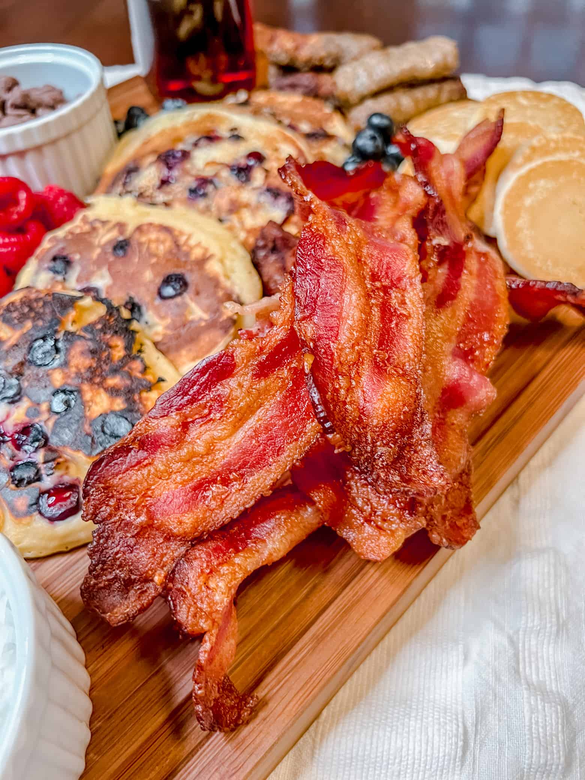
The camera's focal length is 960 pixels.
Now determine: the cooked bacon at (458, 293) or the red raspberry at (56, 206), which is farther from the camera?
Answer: red raspberry
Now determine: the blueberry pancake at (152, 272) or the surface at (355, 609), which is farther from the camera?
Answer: blueberry pancake at (152, 272)
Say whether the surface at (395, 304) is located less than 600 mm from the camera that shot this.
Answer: Yes
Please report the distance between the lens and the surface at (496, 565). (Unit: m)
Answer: 0.335
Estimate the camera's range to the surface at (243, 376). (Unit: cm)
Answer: 31.2
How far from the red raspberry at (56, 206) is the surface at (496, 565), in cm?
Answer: 24.3
